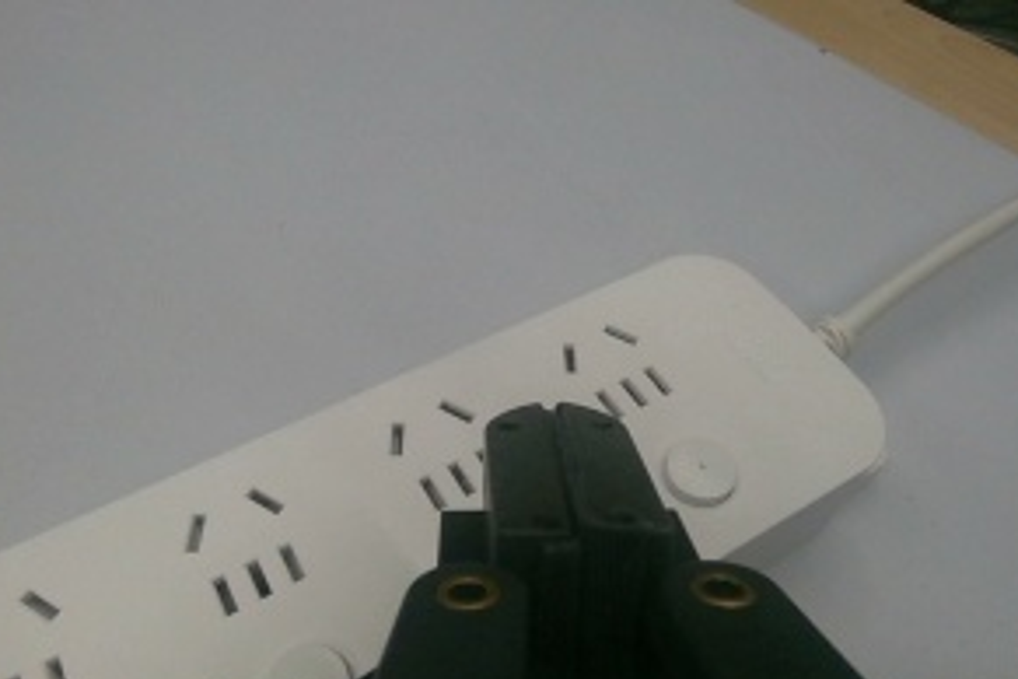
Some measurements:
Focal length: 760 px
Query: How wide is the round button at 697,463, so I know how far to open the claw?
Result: Approximately 1.4 centimetres
